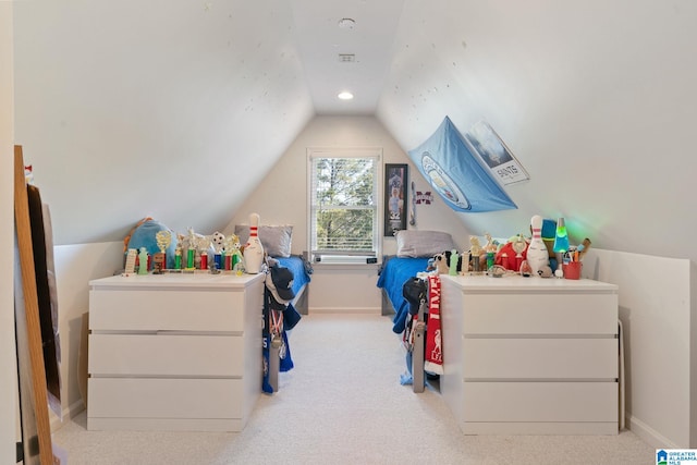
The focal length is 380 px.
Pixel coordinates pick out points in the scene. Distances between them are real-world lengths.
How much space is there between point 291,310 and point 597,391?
1630 mm

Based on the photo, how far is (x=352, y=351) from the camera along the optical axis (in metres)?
2.92

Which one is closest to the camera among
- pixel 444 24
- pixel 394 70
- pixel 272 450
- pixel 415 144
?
pixel 272 450

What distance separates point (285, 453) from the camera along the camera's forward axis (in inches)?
62.6

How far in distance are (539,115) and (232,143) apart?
2.02 meters

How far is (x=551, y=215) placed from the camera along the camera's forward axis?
2.35 metres

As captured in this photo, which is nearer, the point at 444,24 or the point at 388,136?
the point at 444,24

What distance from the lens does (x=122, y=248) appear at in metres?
2.28

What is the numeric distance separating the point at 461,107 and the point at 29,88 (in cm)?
209

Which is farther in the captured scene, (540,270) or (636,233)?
(540,270)

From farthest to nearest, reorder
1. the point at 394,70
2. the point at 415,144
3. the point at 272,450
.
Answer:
the point at 415,144, the point at 394,70, the point at 272,450

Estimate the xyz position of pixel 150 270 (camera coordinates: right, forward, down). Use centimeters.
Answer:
(-110, 213, 21)

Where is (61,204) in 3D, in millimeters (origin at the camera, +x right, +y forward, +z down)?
(-1252, 1662, -124)

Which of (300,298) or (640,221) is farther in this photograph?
(300,298)

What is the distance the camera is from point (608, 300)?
1.73 meters

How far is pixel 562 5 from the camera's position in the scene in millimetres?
1256

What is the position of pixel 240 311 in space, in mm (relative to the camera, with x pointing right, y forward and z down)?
(-493, 1732, 361)

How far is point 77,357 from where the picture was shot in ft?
6.34

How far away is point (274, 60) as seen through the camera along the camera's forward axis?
7.95ft

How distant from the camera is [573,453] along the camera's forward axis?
1585mm

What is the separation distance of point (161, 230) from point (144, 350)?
82 cm

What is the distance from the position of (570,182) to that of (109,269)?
256cm

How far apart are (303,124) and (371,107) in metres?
0.76
